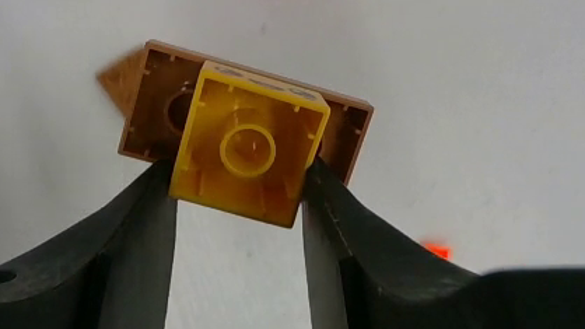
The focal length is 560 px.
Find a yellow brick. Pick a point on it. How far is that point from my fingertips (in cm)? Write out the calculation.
Where the fingertips would meet: at (240, 170), depth ≈ 14.9 cm
Yellow brick: at (252, 133), depth ≈ 13.4 cm
Ahead = object depth - fingertip depth = 13.4 - 14.9 = -1.5 cm
Right of the fingertips ≈ 0.3 cm
Down from the fingertips ≈ -1.1 cm
Straight-line distance = √(ahead² + right² + down²) = √((-1.5)² + 0.3² + (-1.1)²) = 1.9 cm
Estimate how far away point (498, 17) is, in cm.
37.6
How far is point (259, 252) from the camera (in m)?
0.306
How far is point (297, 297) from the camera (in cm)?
30.4
